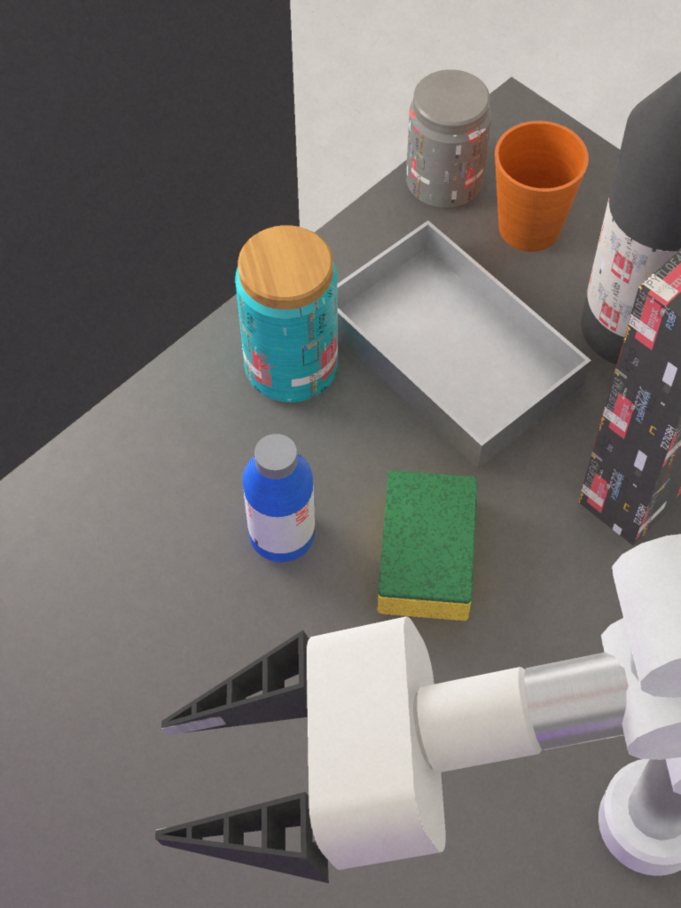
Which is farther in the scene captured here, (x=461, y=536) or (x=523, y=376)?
(x=523, y=376)

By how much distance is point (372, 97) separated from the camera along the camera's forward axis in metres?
2.34

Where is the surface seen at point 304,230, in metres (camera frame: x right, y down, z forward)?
(-0.027, -0.171, 1.119)

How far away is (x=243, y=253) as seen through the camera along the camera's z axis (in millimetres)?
1108

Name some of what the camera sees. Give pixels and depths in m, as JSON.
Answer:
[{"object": "bottle", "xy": [279, 500], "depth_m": 1.056}, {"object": "cup", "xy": [541, 168], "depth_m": 1.277}]

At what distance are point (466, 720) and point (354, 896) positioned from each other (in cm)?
30.1

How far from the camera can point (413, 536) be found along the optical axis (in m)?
1.10

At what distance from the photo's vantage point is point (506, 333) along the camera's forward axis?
123.9 centimetres

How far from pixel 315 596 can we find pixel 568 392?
0.896ft

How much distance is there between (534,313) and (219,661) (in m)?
0.39

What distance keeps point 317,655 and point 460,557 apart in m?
0.31

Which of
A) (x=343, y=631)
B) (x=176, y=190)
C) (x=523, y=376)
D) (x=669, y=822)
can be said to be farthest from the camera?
(x=176, y=190)

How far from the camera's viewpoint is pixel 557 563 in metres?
1.13

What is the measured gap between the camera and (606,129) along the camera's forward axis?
2.30m

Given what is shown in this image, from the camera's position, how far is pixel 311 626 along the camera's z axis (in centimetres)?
110.5

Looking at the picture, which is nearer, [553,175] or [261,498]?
[261,498]

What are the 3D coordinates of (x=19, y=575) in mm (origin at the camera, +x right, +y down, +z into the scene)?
(-246, 93, 1128)

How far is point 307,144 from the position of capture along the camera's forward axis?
2.29 m
